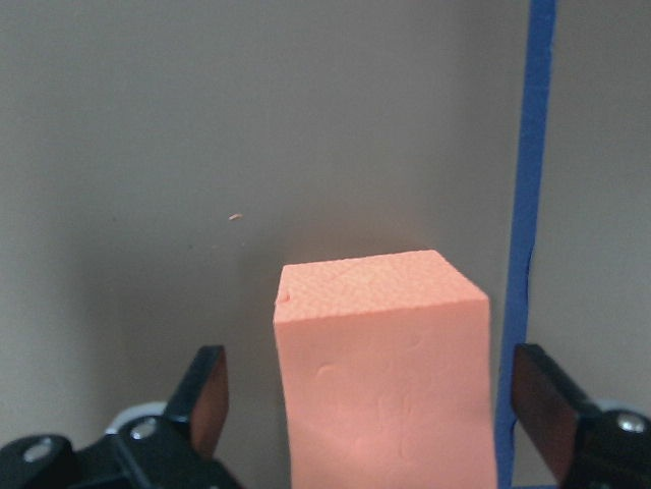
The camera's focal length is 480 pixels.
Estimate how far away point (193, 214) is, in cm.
18.0
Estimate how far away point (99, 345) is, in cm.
18.8
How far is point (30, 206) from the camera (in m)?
0.176
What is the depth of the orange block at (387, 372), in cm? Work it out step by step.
Real size ≈ 5.6 cm
Edges: (282, 377), (488, 368)
Size in pixels = √((488 − 282)² + (377 − 368)²) = 206 px
Distance = focal length × real size / size in pixels = 480 × 5.6 / 206 = 13.0 cm
